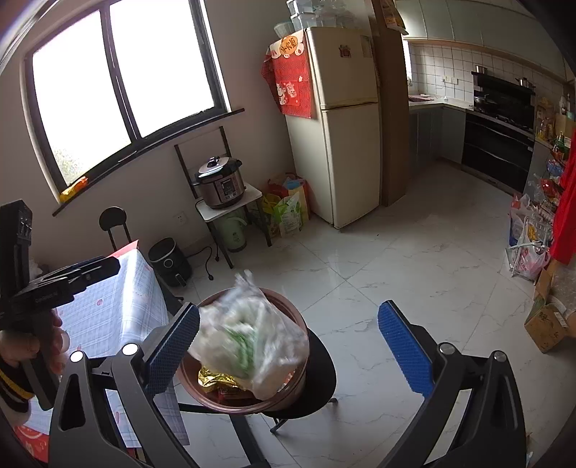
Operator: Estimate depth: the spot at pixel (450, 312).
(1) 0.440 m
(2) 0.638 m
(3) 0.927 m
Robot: 3
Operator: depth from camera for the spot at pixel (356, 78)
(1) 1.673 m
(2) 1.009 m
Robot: 2
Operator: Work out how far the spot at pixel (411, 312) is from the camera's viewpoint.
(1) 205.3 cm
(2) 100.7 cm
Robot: 2
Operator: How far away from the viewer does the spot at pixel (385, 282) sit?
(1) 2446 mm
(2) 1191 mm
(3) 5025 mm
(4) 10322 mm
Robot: 2
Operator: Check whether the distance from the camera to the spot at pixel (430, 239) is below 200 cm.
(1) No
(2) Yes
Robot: 2
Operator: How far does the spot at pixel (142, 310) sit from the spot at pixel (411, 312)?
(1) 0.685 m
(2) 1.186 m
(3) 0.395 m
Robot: 2
